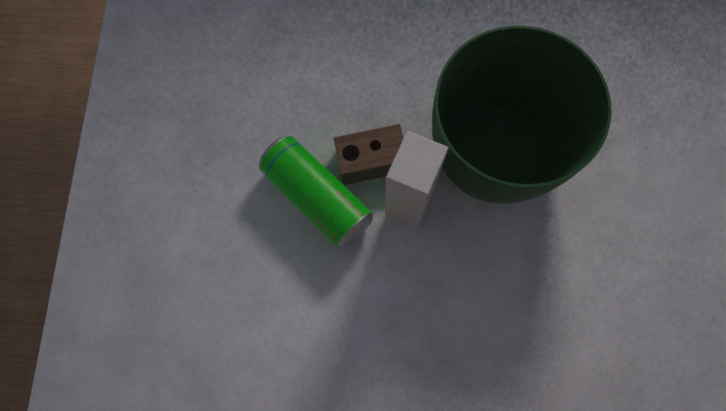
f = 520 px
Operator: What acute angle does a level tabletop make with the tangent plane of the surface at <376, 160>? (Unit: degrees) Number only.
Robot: 0
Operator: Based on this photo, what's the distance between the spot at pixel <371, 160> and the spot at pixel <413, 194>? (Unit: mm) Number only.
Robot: 118
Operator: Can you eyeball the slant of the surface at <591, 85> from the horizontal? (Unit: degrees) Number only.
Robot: 89
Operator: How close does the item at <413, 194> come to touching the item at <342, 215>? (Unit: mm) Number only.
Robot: 14
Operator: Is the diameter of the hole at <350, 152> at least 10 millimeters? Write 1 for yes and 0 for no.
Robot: 1
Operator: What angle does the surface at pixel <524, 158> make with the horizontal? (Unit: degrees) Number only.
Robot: 0
